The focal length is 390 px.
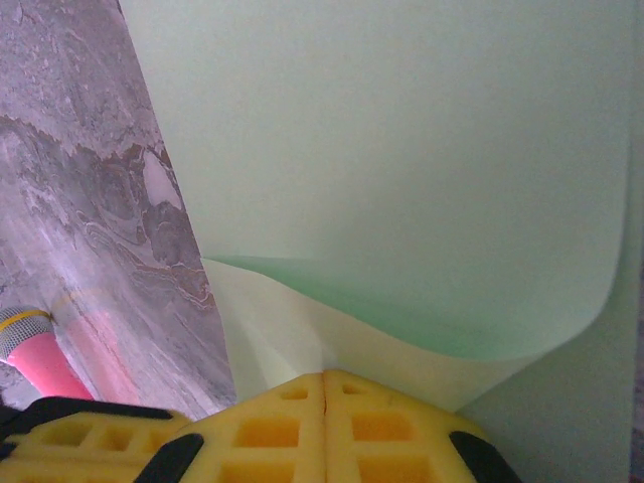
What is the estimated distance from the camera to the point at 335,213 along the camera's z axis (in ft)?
0.240

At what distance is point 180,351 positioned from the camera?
0.159 m

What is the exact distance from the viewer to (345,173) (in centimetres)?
6.8

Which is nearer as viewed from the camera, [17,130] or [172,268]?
[172,268]

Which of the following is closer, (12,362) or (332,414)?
(332,414)

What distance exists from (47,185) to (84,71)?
0.376 ft

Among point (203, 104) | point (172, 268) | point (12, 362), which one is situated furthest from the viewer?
point (12, 362)

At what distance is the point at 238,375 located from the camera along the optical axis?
0.128 meters

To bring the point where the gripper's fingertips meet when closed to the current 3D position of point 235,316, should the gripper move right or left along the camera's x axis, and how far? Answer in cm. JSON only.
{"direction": "left", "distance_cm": 2.6}

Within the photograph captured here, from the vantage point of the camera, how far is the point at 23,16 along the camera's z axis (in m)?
0.150

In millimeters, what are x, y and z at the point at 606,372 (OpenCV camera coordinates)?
(36, 17, 50)

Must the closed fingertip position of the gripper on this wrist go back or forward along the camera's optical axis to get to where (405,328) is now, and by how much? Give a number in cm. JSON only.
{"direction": "back", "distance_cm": 2.2}

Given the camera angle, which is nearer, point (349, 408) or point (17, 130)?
point (349, 408)

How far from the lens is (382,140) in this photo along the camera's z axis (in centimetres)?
6.1

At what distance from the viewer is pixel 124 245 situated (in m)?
0.161

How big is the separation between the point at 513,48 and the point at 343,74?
2.5 cm

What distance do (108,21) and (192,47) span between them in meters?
0.043

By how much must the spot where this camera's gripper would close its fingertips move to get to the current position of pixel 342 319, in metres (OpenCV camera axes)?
(0.003, -0.019, -0.012)

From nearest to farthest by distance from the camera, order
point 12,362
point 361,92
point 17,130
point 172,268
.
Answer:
1. point 361,92
2. point 172,268
3. point 17,130
4. point 12,362

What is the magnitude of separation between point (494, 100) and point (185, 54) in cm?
6.9

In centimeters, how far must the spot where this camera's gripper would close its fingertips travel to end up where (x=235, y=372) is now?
4.7

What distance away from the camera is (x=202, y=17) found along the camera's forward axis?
0.259ft

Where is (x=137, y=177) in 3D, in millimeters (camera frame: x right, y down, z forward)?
(-62, -21, 130)

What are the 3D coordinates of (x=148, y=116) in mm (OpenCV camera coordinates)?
(-49, -35, 110)

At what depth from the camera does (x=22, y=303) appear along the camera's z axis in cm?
52.6

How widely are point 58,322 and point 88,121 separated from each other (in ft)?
0.981

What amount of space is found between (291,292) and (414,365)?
3.2 centimetres
